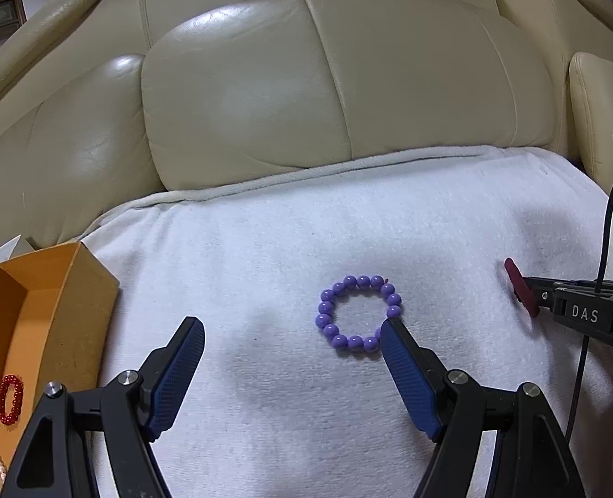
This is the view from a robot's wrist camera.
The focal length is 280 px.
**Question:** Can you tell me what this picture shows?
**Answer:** A purple beaded bracelet lies on a white cloth spread over a beige leather sofa, with black gripper fingers in the foreground, an orange box on the left and another black device holding something dark red on the right.

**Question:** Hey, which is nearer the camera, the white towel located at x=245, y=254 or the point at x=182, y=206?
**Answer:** the white towel located at x=245, y=254

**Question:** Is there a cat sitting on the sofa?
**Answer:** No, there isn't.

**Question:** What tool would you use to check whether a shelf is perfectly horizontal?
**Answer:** A spirit level.

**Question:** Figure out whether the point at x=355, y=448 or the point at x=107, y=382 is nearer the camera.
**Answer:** the point at x=355, y=448

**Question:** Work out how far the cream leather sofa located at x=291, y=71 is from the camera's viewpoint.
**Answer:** 26.1 centimetres

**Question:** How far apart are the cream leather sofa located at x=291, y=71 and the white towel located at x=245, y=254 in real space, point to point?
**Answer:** 20.3 centimetres

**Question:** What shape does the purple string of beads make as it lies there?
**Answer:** It forms a rough ring, close to a circle.

